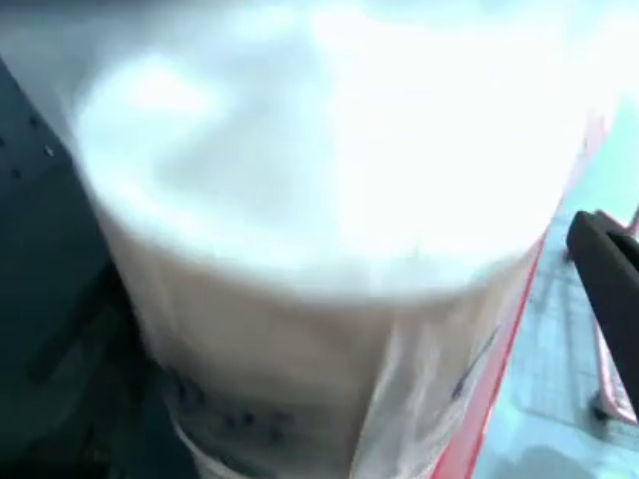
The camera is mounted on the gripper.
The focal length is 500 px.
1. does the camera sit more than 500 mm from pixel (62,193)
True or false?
False
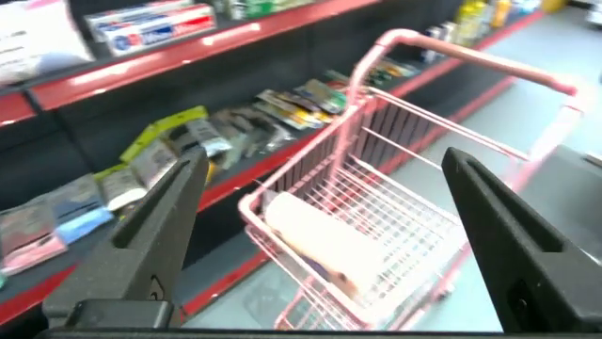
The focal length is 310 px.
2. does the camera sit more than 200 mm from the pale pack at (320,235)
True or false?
True
